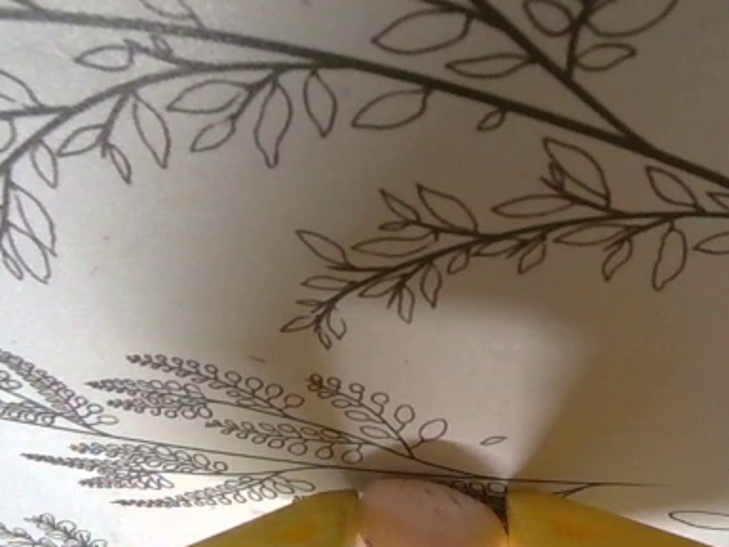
**30 millimeters — is the spot at (600,264) closer than that to the camera? Return a boolean.**
False

**Can you tell how far the spot at (515,470) is from the camera? Roughly is fine.**
86 millimeters.

**How much distance separates the camera from the spot at (219,333)? Roughly is fine.**
73 millimeters.

**the depth at the spot at (718,466)? Roughly is fine.**
81 millimeters.

**What's the camera's distance to the spot at (10,270)? Roughly is fine.**
70 millimeters.

**Give me the direct distance from the spot at (515,470) to the spot at (600,264). Roughly is fine.**
35 millimeters.

**distance camera the spot at (355,236)
Roughly is fine.**
62 millimeters.

